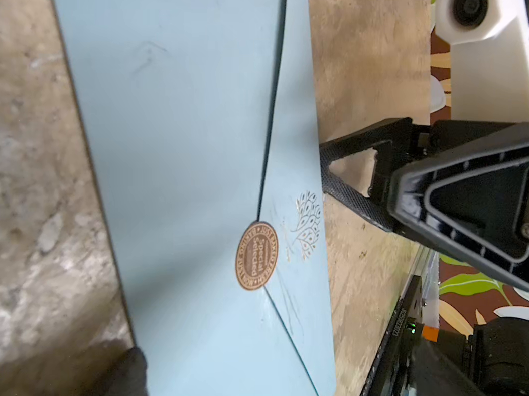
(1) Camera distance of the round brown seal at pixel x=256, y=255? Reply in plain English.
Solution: Looking through the camera, the round brown seal at pixel x=256, y=255 is about 144 millimetres away.
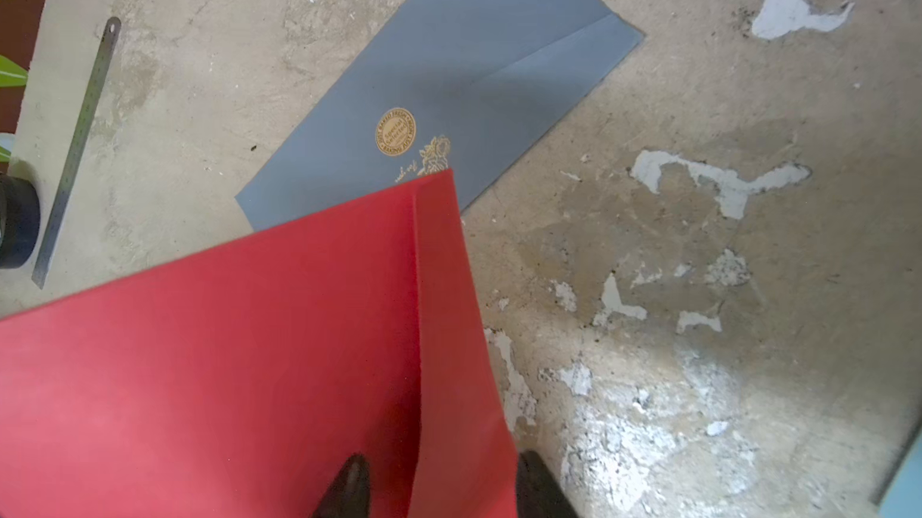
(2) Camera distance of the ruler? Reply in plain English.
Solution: Looking through the camera, the ruler is about 337 millimetres away.
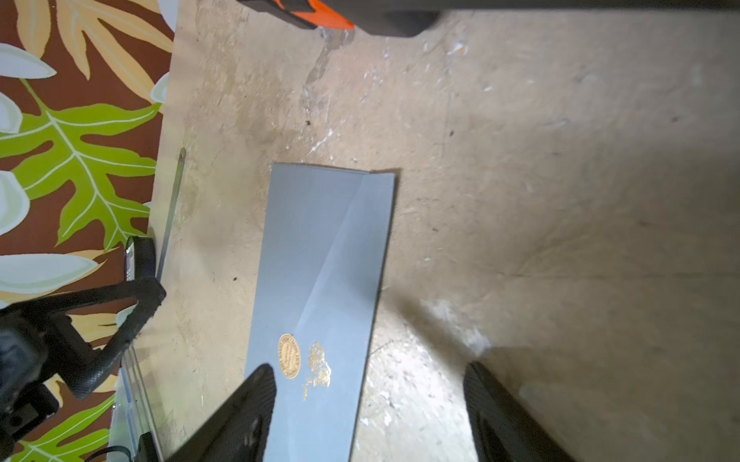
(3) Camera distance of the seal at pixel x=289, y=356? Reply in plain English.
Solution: Looking through the camera, the seal at pixel x=289, y=356 is about 166 millimetres away.
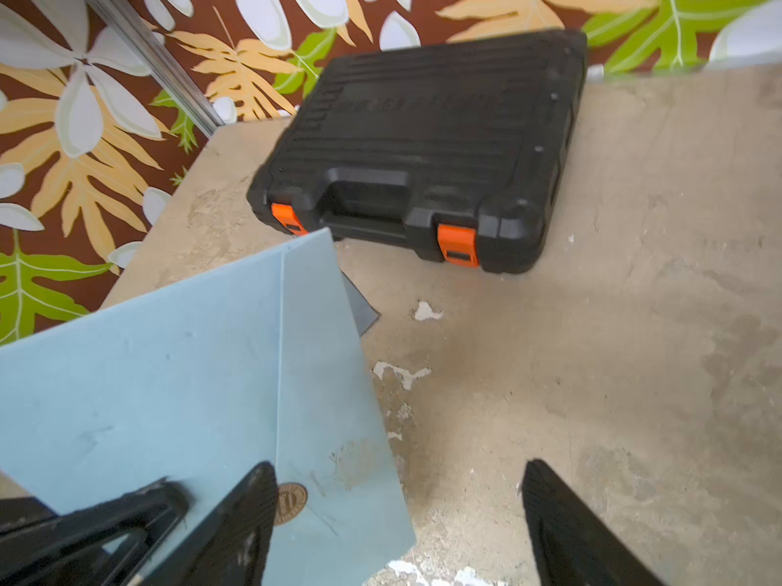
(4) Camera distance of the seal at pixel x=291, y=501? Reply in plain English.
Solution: Looking through the camera, the seal at pixel x=291, y=501 is about 148 millimetres away.
